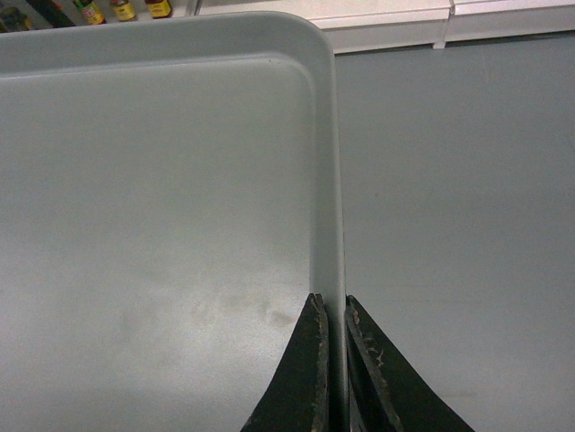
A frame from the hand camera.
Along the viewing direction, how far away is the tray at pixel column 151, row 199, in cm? 13.0 cm from the camera.
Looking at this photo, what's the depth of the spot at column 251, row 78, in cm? I'd estimate 14.9 cm.
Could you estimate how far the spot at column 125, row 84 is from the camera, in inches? It's about 6.2 in away.
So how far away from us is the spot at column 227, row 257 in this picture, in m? 0.116 m.
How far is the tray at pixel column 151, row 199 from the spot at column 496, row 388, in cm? About 94.1 cm, straight-line.
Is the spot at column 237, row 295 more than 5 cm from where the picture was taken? yes
